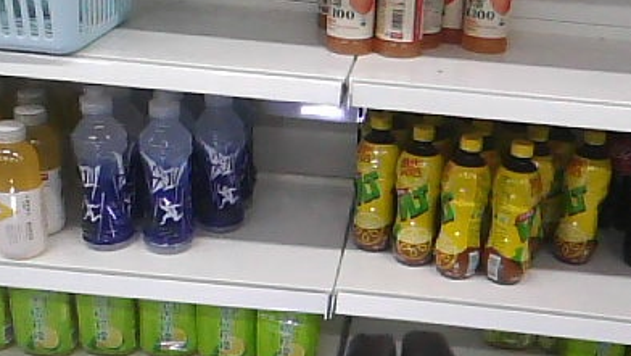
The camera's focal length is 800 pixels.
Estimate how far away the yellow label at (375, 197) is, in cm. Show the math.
Physical span: about 10.6 cm
Endpoints: (374, 228), (378, 144)
Span in pixels = sqrt((378 - 374)^2 + (228 - 144)^2) = 84 px
Depth = focal length * physical span / span in pixels = 800 * 10.6 / 84 = 101.0 cm
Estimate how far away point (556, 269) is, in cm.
117.3
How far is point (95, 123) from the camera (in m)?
1.075
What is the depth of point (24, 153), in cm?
105.1
